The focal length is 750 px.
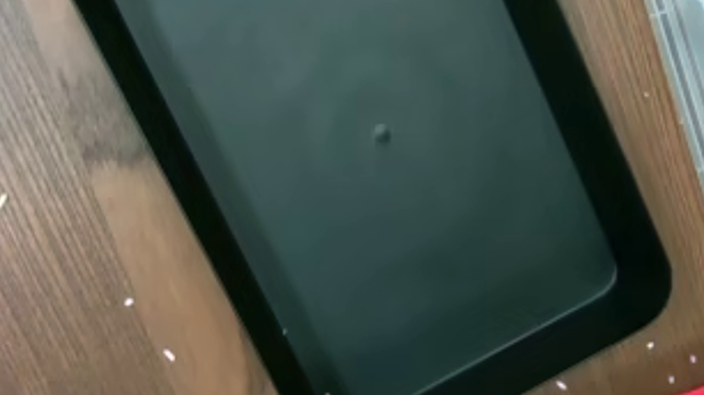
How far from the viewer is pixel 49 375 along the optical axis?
354mm

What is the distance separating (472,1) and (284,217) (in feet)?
0.453

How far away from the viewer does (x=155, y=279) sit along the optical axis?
35.6cm

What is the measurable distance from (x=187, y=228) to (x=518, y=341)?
0.169m

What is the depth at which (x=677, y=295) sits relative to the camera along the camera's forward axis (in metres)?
0.376

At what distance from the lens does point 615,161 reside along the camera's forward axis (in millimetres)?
349

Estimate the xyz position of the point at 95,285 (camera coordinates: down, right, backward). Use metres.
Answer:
(0.040, -0.113, -0.354)

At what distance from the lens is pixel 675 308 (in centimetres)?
37.6

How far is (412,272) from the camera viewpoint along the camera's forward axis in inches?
14.32

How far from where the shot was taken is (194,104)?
0.353 metres

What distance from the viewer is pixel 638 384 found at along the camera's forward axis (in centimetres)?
37.7

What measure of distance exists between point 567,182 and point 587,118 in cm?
3.5

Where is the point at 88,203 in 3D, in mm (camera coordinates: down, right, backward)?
(3, -115, -352)

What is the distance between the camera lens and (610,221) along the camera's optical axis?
366 mm

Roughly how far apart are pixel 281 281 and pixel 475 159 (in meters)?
0.109

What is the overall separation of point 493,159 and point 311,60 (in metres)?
0.099

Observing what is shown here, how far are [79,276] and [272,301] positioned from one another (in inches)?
3.34

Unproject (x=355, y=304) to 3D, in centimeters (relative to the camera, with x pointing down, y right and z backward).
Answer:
(5.1, 0.3, -36.2)
